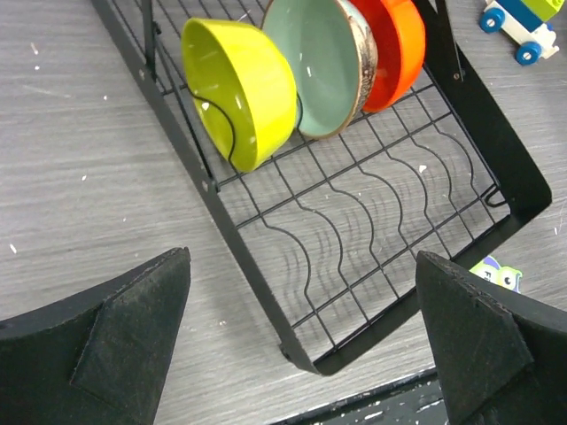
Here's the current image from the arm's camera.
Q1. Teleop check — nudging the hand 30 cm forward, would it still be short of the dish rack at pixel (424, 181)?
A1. No.

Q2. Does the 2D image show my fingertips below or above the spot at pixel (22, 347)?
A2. Above.

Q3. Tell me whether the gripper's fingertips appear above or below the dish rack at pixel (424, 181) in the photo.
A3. Below.

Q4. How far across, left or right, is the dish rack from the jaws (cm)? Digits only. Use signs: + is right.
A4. +12.4

